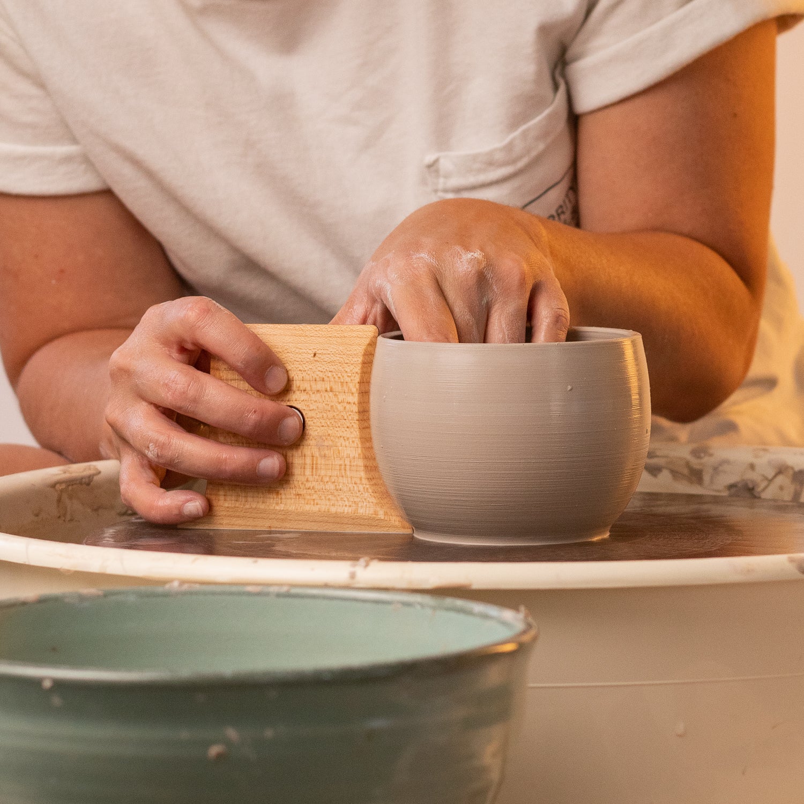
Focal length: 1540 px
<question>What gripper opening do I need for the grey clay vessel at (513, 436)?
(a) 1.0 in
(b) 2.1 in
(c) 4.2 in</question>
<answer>(c)</answer>
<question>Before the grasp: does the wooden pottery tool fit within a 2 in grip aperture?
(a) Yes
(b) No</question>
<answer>(b)</answer>
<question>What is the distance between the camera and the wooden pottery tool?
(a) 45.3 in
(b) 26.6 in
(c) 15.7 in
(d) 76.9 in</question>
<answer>(b)</answer>
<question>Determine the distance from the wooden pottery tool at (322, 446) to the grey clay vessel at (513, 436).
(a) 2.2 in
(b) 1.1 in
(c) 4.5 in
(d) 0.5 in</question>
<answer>(c)</answer>
